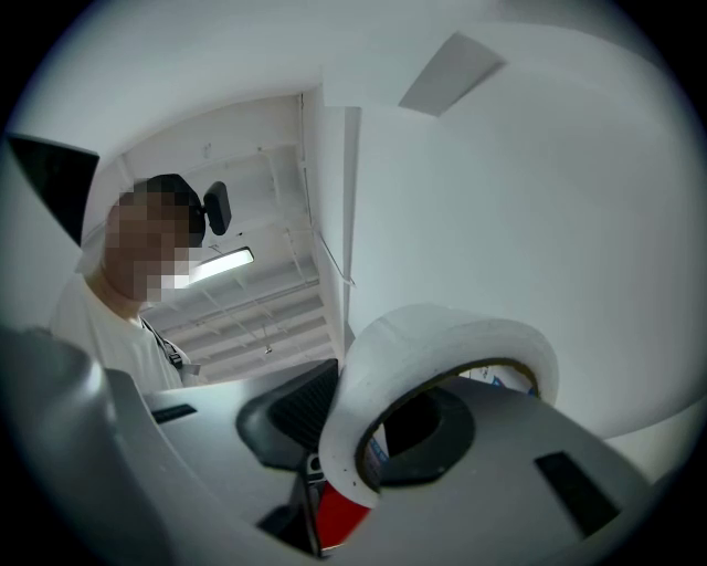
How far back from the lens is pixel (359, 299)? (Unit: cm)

That's 159.5 cm.

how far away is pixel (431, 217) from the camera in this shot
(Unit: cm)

54.3 cm or so.

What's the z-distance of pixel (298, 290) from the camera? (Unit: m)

3.138 m.

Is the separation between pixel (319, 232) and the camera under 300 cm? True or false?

true

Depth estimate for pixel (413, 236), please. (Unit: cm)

66.6 cm.

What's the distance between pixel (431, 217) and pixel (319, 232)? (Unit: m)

It's about 1.614 m.

